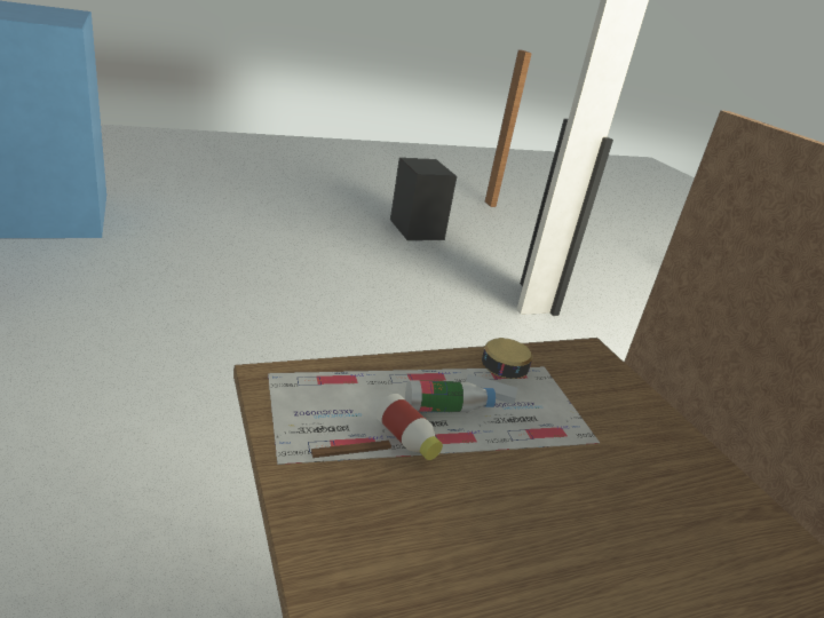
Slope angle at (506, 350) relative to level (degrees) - 0°
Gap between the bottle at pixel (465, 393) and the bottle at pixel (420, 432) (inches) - 0.3 in
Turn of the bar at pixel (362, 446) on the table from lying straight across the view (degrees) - 19°
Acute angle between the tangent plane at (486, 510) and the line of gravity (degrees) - 90°
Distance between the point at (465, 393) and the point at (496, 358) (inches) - 5.5 in
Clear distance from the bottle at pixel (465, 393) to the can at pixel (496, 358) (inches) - 3.2 in
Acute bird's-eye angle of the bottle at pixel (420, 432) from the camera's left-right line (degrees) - 52°
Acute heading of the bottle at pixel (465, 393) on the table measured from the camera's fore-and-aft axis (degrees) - 76°
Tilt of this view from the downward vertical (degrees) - 61°
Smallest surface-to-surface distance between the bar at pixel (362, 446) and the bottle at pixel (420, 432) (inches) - 0.4 in
